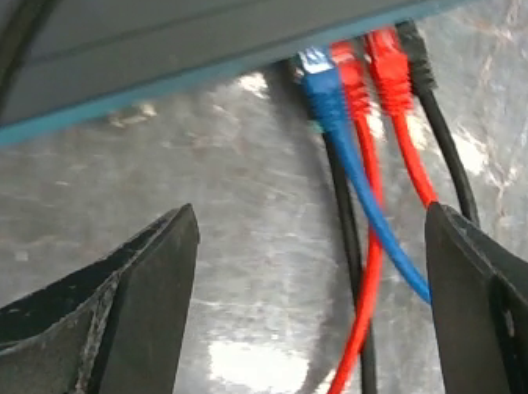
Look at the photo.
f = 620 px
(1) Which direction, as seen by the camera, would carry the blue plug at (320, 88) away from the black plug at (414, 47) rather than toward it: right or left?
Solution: left
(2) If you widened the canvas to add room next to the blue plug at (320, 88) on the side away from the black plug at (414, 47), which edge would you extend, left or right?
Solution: left
